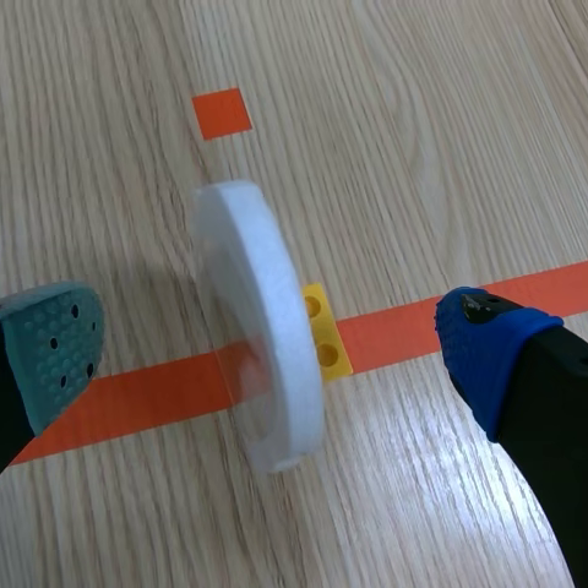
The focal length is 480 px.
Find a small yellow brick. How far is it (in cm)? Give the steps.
Position in the image: (326, 339)
Edges: (308, 284), (339, 376)
Span in pixels = √((339 - 308)² + (376 - 284)²) = 97 px
Actual span ≈ 3.1 cm
Distance from the camera = focal length · actual span / span in pixels = 480 · 3.1 / 97 = 15.3 cm
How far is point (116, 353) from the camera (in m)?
0.163
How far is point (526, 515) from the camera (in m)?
0.171
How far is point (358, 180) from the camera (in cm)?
19.6
